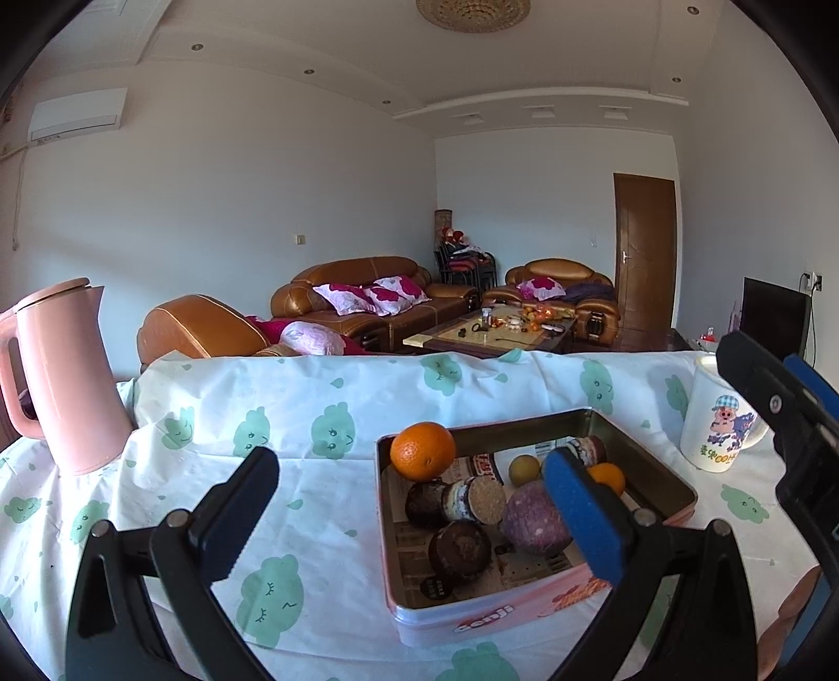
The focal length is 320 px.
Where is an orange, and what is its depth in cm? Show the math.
Pixel: (423, 448)
Edges: (400, 473), (445, 428)
Apparent span = sqrt((445 - 400)**2 + (473 - 428)**2) = 64 px
Actual span ~ 4.4 cm
Distance from the camera = focal length * actual span / apparent span = 320 * 4.4 / 64 = 22.0 cm
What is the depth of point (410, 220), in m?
4.002
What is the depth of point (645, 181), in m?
2.874
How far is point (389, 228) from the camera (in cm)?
368.4
